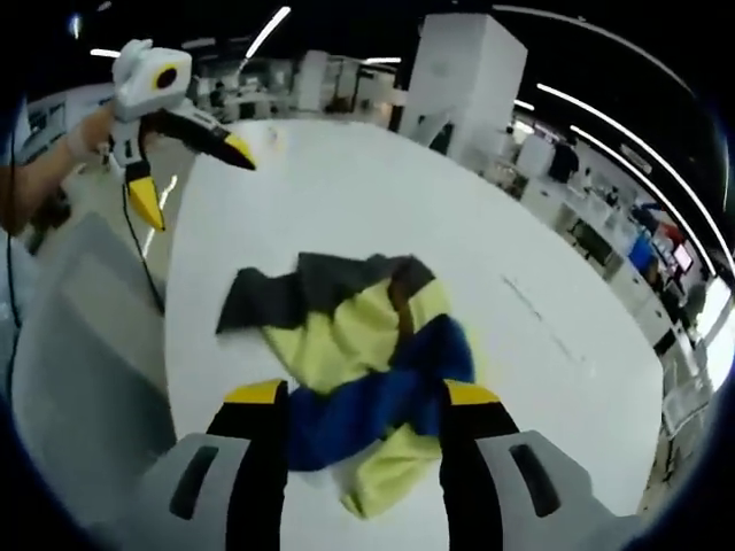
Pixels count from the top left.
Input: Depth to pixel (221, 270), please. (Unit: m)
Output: approx. 0.317m
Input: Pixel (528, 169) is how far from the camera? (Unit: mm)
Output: approx. 1763mm
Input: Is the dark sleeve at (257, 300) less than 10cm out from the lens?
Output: no
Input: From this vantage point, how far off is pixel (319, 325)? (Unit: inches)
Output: approx. 10.9in
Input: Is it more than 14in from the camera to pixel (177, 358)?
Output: no
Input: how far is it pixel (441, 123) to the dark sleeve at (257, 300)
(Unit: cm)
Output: approx. 154.5cm
